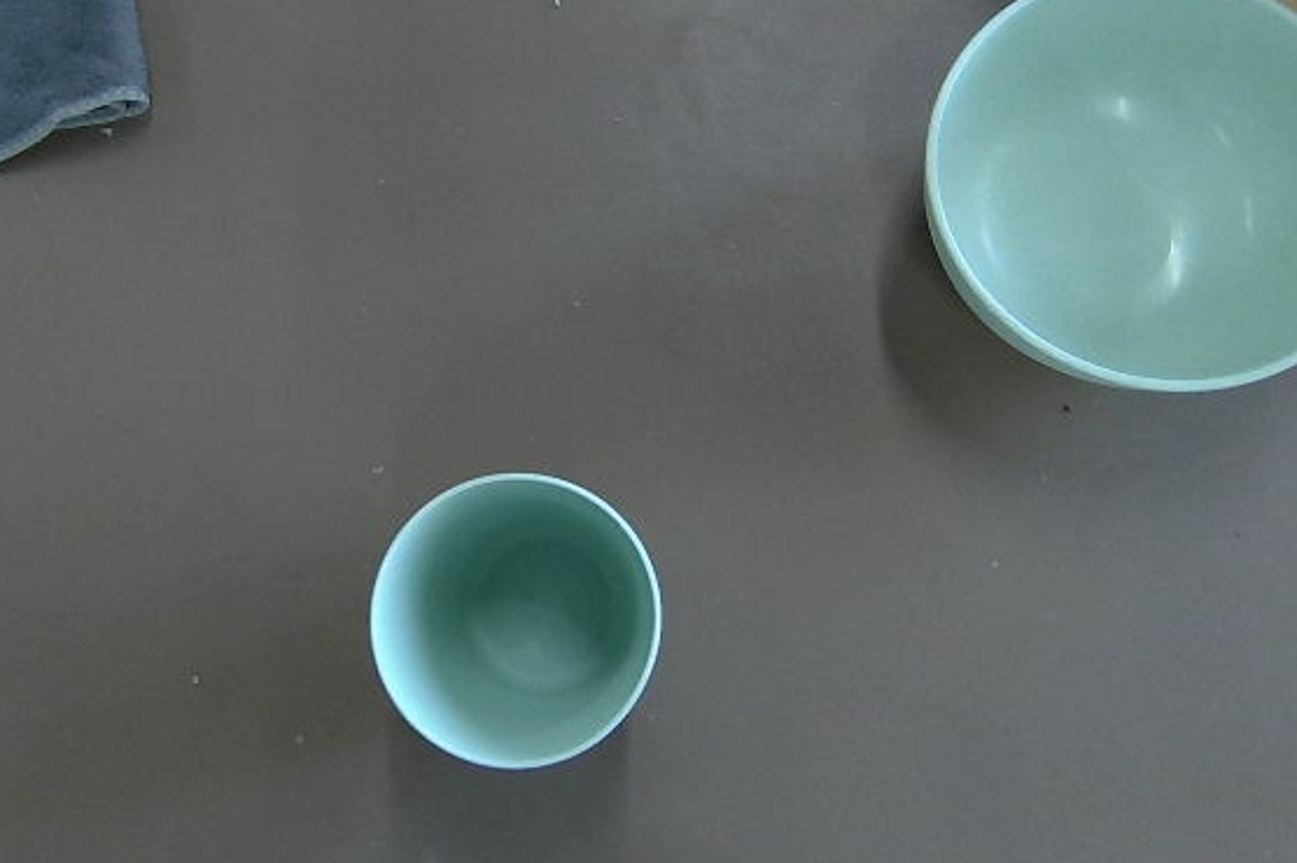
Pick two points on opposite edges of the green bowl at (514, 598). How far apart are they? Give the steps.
Actual size ≈ 7.5 cm
Edge pixels: (516, 474), (516, 766)
Apparent size = 766 - 474 = 292 px
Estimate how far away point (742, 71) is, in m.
0.40
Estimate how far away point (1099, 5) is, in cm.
34.2
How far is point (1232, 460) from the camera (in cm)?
35.6
